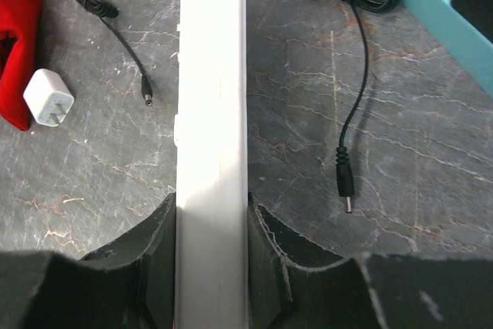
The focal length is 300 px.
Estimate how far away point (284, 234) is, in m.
0.09
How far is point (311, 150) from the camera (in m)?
0.17
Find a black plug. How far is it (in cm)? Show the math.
Location: (345, 181)
Edges: (342, 146), (348, 212)
Span in pixels = sqrt((348 - 342)^2 + (212 - 146)^2) = 66 px
Physical span: about 3.5 cm
Depth = focal length * physical span / span in pixels = 300 * 3.5 / 66 = 15.9 cm
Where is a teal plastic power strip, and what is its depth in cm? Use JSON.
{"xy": [474, 51], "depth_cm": 13.3}
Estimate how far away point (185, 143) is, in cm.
12.3
